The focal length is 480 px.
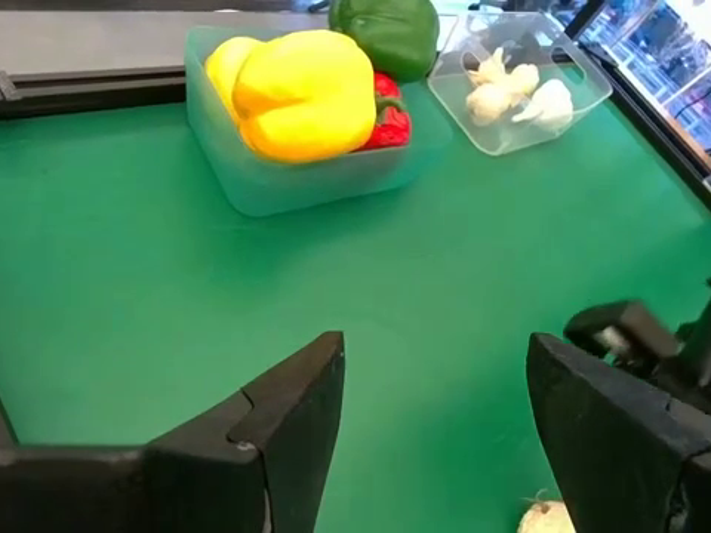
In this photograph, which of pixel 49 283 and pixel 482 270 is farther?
pixel 482 270

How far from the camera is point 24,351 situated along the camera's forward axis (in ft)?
0.842

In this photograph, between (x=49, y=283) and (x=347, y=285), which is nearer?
(x=49, y=283)

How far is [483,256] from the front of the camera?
43.5cm

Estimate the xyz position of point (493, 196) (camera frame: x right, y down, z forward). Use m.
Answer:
(0.143, -0.072, 0.488)

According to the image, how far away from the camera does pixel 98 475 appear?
36 millimetres

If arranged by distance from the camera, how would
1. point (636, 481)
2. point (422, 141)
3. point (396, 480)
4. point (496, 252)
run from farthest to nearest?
point (496, 252) → point (422, 141) → point (396, 480) → point (636, 481)

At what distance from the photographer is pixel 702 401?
9.37 inches

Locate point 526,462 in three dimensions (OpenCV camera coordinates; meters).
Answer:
(0.125, 0.143, 0.340)

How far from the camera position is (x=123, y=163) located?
33.7 cm

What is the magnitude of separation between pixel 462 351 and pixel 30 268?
291 millimetres

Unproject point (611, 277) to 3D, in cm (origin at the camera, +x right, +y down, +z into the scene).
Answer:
(27.5, 1.2, 50.1)

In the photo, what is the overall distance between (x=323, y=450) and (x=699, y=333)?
277 millimetres

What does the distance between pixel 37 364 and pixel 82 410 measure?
0.034 meters

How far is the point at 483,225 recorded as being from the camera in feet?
1.502

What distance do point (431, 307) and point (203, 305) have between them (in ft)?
0.568

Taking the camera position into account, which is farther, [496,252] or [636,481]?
[496,252]

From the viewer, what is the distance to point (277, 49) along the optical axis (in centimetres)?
26.0

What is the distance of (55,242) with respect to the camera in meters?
0.292

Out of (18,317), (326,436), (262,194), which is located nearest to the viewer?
(326,436)

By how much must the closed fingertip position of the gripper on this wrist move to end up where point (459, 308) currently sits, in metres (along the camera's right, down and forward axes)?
(0.071, 0.015, 0.282)

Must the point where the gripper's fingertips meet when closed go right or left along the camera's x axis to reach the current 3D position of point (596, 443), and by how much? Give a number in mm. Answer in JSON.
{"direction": "right", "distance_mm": 21}

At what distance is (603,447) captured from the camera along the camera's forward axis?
6.7cm

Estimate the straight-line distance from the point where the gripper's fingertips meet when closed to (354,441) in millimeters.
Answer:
210

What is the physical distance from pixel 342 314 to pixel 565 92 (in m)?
0.415

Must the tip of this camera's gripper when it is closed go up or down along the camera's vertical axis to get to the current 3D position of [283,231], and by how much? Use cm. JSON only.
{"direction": "up", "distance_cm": 4.6}

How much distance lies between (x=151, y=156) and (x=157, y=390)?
0.171 meters
